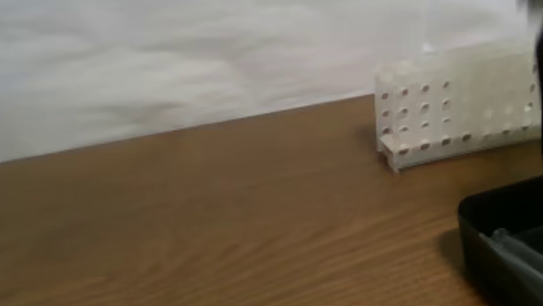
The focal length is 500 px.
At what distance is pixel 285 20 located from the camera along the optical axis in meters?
0.599

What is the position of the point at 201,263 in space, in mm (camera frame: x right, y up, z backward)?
(-55, -89, -400)

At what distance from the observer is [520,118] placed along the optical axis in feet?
1.571

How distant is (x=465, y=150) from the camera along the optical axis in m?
0.488

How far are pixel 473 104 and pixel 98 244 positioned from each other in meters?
0.370

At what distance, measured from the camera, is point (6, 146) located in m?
0.623

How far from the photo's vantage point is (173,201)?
0.492 metres

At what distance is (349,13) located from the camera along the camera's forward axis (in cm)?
60.4

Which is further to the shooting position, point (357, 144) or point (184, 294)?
point (357, 144)

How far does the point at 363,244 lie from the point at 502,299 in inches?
4.64

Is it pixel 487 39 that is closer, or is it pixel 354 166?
pixel 354 166

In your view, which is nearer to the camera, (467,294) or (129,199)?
(467,294)

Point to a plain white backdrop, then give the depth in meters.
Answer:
(138,8), 0.571 meters

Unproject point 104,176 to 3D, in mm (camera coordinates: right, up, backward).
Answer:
(-181, -26, -556)

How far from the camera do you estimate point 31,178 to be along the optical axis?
57.8cm

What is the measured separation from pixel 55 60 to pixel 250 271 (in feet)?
1.189

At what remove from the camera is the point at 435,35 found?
2.069ft

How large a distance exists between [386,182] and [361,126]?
126mm
